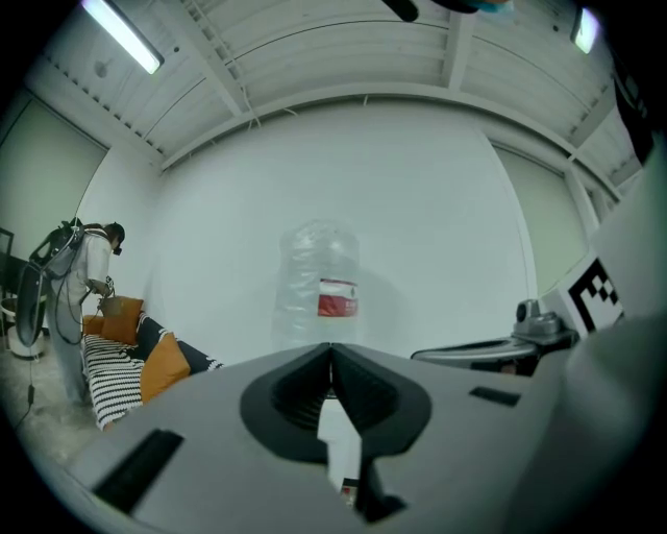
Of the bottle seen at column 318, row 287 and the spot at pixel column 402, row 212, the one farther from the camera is the spot at pixel column 402, row 212.
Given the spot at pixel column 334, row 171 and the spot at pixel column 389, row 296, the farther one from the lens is the spot at pixel column 334, row 171.
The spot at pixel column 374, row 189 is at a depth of 76.5 cm.
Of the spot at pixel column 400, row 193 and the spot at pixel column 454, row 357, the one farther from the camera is the spot at pixel column 400, row 193.
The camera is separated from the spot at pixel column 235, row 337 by 75.0 cm.
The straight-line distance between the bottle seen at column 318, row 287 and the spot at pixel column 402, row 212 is 58.0 cm.
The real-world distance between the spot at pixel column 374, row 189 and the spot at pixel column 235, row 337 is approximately 110.7 cm.
